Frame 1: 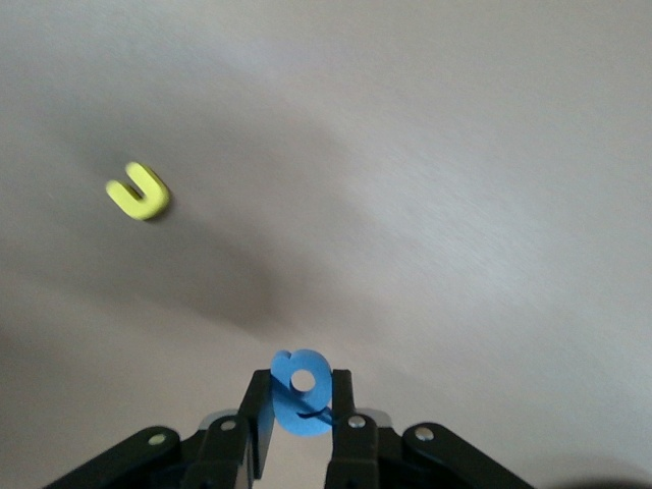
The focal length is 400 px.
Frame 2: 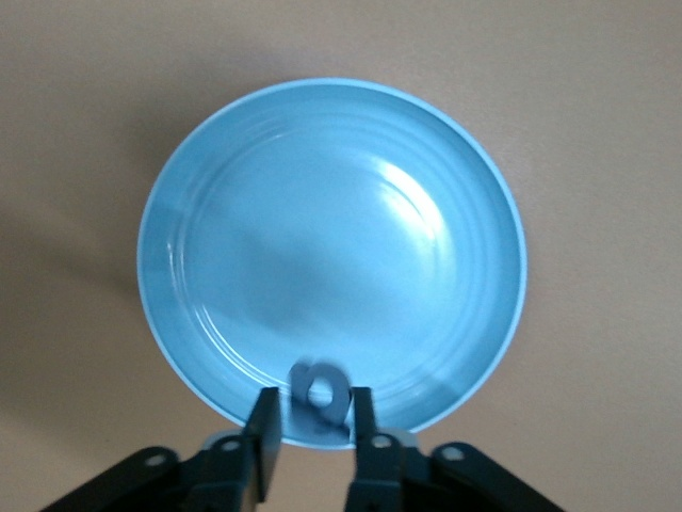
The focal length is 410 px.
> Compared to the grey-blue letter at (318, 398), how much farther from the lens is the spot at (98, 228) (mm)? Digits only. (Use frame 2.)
85
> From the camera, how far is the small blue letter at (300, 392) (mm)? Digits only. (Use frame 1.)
147
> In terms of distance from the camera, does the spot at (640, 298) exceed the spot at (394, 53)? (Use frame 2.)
yes
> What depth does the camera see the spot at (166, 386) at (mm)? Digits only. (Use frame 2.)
255
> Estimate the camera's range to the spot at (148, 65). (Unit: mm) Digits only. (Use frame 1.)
196
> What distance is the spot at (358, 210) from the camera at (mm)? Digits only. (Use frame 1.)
211
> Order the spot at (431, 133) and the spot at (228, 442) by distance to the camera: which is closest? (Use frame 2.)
spot at (228, 442)
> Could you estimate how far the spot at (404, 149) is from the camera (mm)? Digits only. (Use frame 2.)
204
